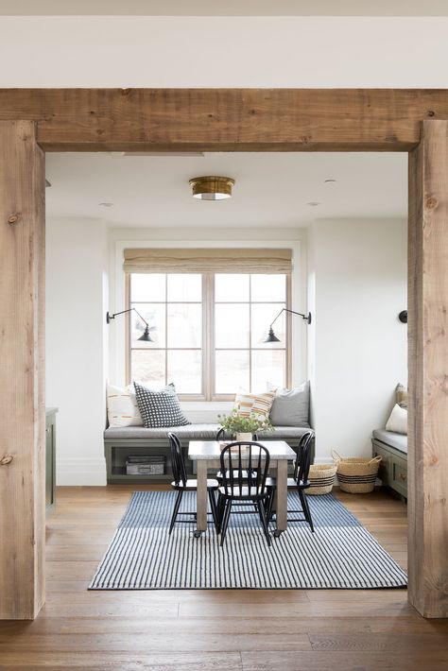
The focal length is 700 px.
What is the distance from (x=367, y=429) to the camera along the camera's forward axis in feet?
23.6

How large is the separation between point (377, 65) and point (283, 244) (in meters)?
4.22

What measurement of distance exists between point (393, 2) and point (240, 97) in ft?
2.84

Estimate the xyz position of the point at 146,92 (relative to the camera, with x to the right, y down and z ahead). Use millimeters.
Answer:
(-397, -1238, 3566)

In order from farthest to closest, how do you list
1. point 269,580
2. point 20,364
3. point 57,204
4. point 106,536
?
1. point 57,204
2. point 106,536
3. point 269,580
4. point 20,364

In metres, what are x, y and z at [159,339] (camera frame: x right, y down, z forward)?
(-0.73, 0.05, 7.89)

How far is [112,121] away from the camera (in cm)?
357

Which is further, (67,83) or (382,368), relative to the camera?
(382,368)

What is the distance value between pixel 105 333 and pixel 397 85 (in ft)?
14.8

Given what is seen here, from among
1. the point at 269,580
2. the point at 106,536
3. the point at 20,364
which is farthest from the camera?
the point at 106,536

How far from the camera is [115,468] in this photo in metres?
7.20

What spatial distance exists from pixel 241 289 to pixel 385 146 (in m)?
4.34

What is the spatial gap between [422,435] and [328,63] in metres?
1.95

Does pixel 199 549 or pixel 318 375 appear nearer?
pixel 199 549

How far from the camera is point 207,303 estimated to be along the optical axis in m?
7.87

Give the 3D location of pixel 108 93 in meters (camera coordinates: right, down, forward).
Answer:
(-0.59, -1.23, 3.56)

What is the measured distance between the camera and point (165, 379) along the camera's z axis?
7895mm

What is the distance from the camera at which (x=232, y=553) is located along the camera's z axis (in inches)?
186

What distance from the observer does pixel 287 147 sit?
3668mm

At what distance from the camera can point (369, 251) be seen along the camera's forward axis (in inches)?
284

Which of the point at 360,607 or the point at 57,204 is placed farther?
the point at 57,204

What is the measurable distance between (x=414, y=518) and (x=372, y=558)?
111 centimetres

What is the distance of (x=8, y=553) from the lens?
351cm
